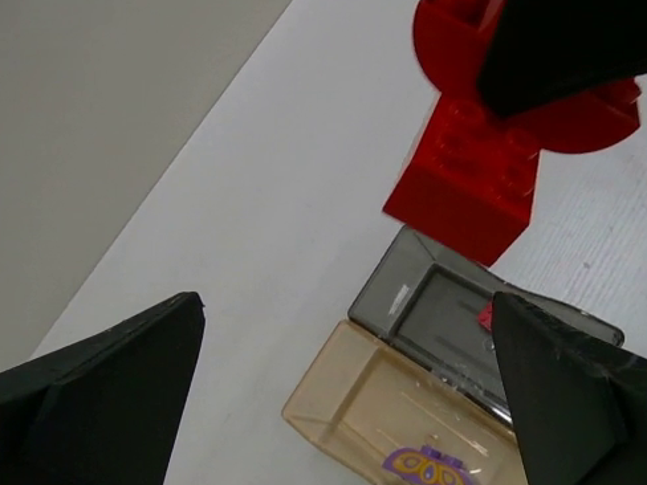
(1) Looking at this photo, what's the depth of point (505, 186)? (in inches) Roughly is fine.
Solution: Roughly 5 in.
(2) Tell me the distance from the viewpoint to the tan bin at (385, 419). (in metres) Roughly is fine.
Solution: Estimated at 0.38 m.
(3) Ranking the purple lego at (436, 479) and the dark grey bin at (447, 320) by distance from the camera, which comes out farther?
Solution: The dark grey bin is further.
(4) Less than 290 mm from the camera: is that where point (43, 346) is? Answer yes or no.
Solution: No.
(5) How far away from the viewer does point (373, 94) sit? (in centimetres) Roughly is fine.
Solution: Estimated at 51 cm.
